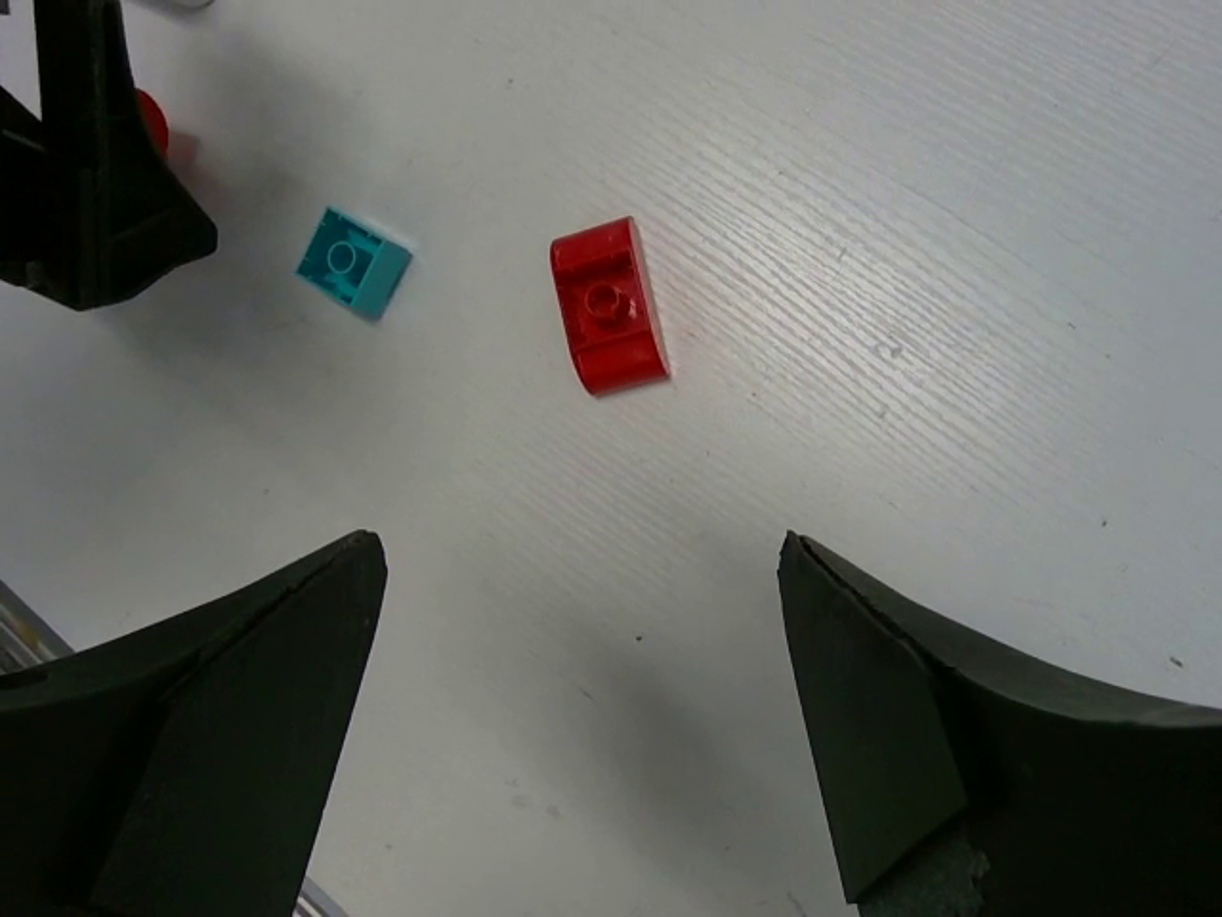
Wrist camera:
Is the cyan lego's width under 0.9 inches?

No.

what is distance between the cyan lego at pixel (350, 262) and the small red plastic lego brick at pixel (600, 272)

4 inches.

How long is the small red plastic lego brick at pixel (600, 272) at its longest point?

2 inches.

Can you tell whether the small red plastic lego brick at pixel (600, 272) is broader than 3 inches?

No.

